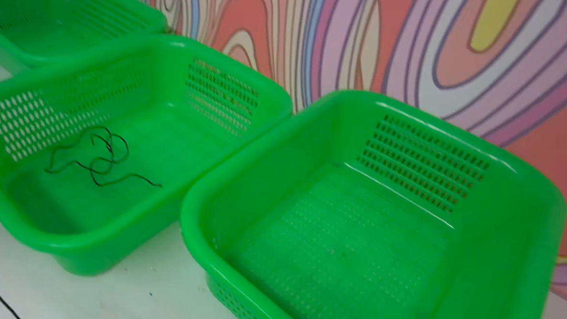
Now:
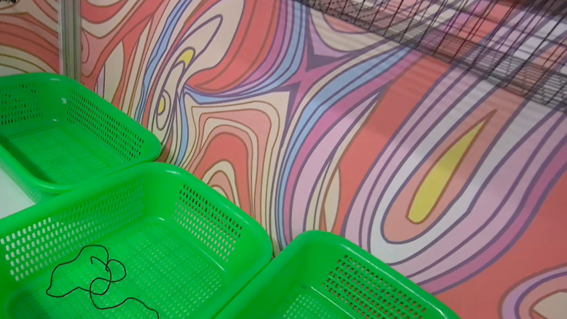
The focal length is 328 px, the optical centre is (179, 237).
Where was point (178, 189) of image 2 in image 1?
[187, 64]
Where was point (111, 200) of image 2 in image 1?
[110, 77]
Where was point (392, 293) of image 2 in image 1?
[444, 154]
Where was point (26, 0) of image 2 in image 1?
out of view
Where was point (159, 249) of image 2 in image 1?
[168, 133]
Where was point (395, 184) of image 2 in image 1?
[454, 2]
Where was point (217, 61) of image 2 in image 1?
out of view
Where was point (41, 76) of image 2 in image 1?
out of view
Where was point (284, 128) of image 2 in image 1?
out of view
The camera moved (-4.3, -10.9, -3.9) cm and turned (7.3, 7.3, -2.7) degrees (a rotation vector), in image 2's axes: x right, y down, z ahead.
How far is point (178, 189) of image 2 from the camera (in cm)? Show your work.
In image 1: (187, 64)
Lens distortion: small, but non-square pixels can throw off triangulation
Depth by eye ≈ 57.9 cm
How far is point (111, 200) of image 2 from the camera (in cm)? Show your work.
In image 1: (110, 77)
Lens distortion: small, but non-square pixels can throw off triangulation
Depth by eye ≈ 52.6 cm
